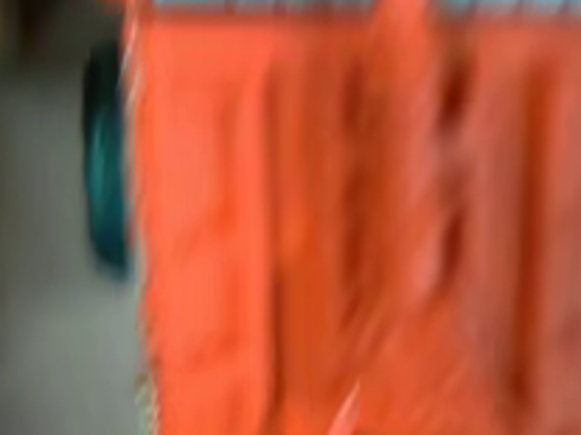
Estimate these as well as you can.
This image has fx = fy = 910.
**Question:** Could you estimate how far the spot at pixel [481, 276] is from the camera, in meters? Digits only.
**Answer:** 0.078

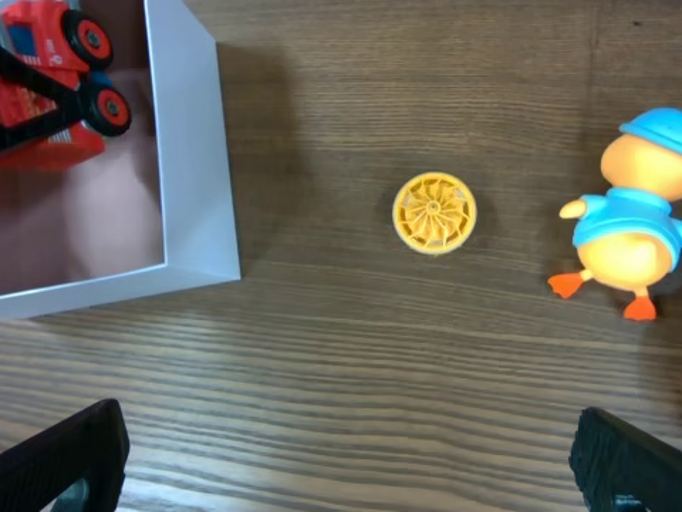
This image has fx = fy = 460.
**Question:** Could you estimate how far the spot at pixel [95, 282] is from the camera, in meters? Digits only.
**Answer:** 0.260

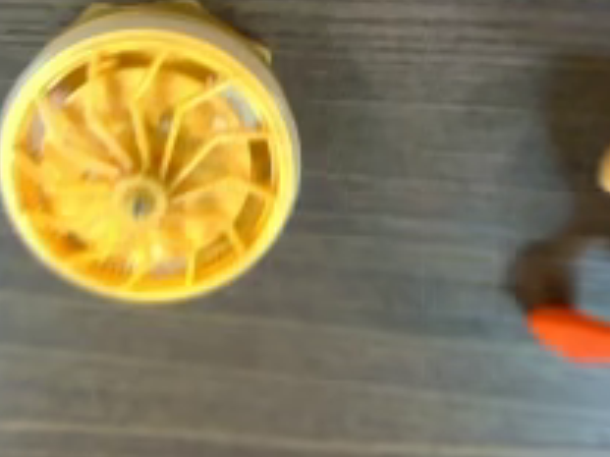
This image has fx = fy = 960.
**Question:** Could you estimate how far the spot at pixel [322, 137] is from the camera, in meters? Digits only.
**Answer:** 0.184

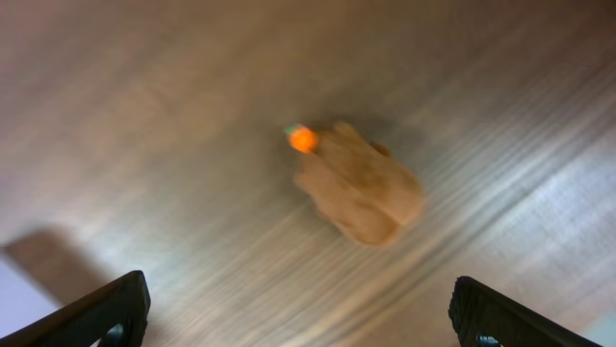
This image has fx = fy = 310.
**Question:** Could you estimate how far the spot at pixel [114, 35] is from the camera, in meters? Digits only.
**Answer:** 0.340

